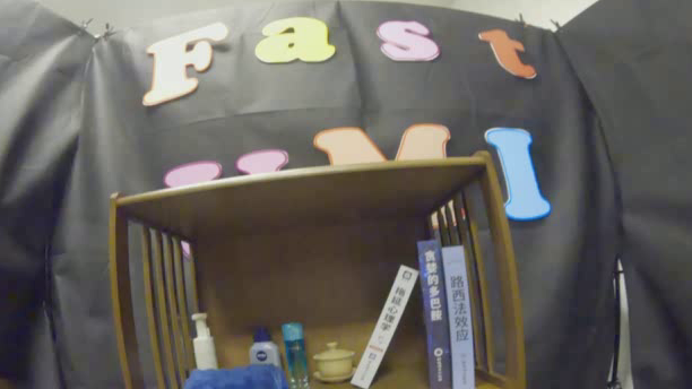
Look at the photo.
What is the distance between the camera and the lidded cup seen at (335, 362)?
63.1 cm
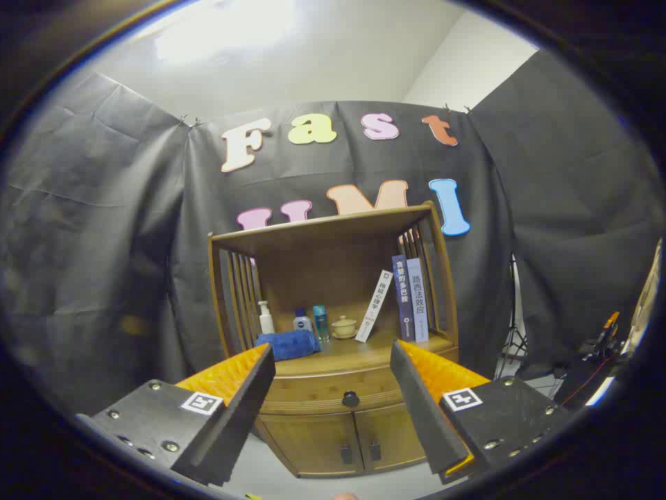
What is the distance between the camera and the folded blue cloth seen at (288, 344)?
55.5 cm
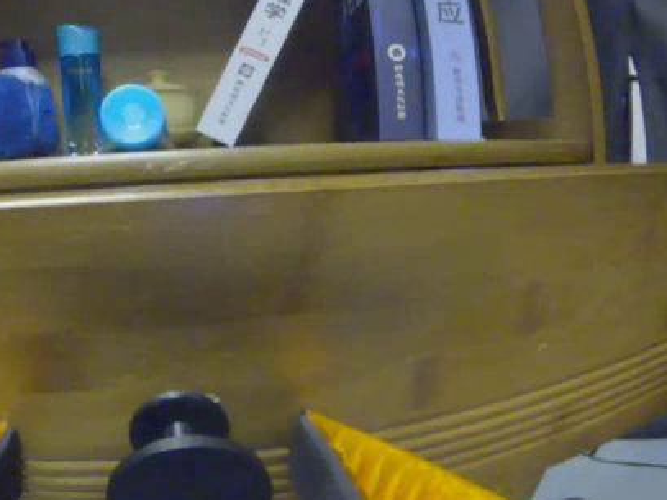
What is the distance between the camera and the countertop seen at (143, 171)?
22.4 cm
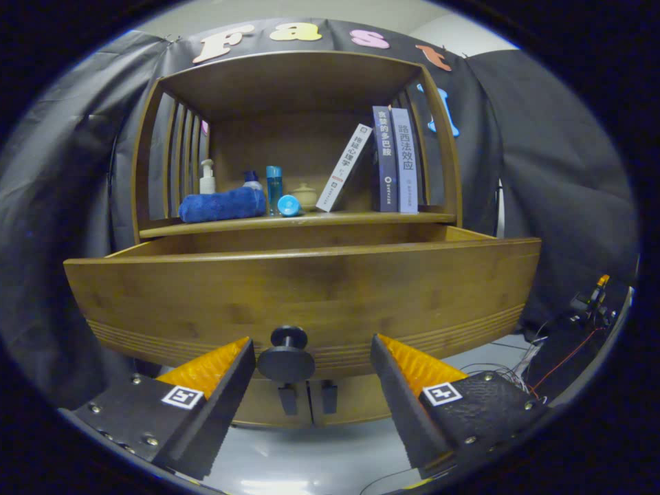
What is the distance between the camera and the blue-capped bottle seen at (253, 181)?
57.1 cm
